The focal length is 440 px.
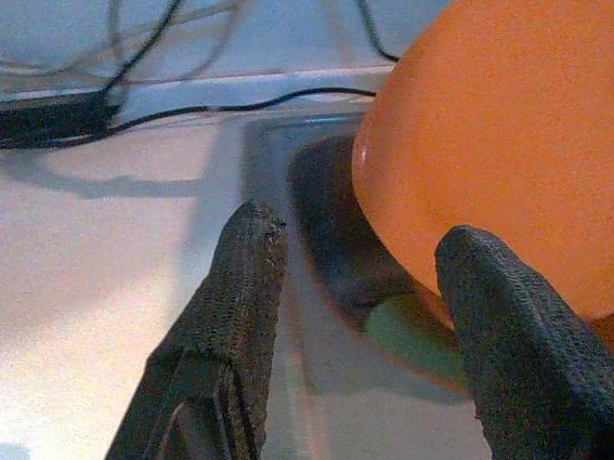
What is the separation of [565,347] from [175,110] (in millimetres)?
481

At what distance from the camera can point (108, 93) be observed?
451 mm

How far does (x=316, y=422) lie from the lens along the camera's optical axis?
0.149 m

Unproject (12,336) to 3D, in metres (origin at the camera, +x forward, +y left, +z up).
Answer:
(0.202, 0.134, -0.048)

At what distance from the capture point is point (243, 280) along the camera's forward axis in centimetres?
7.4

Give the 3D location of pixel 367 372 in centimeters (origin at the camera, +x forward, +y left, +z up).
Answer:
(16.8, -2.4, -5.6)

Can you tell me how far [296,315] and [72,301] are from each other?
115mm

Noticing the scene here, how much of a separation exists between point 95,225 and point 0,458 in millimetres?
164

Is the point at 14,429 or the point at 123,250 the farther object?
the point at 123,250

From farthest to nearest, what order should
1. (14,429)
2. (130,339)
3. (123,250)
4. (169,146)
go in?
(169,146)
(123,250)
(130,339)
(14,429)

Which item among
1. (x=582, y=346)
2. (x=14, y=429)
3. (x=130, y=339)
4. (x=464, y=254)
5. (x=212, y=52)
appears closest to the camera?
(x=582, y=346)

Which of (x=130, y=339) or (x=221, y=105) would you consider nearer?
(x=130, y=339)

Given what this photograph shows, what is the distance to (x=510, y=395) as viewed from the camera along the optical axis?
0.068 meters

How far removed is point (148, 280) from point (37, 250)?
86 millimetres

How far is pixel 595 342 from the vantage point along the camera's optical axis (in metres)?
0.062

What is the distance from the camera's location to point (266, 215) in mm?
98

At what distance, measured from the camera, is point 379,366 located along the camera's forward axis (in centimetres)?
17.1

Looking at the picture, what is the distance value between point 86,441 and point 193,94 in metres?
0.407

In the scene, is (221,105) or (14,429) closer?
(14,429)

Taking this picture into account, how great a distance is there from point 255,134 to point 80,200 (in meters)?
0.175

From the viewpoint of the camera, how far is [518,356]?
67mm

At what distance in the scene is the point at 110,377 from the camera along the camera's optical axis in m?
0.178

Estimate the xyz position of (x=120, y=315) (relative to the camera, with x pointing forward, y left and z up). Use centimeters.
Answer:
(21.0, 8.8, -4.1)
